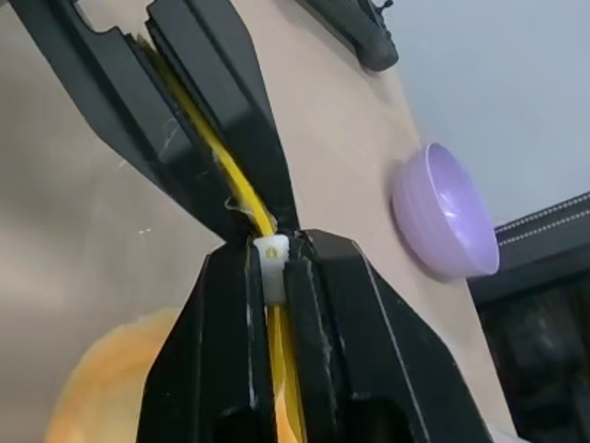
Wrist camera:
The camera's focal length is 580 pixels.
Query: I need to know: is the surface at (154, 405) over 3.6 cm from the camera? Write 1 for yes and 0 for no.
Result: 1
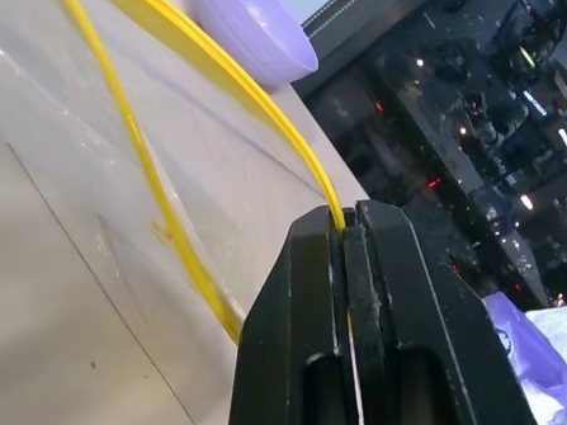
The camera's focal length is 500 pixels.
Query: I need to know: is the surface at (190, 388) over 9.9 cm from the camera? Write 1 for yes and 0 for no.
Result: 1
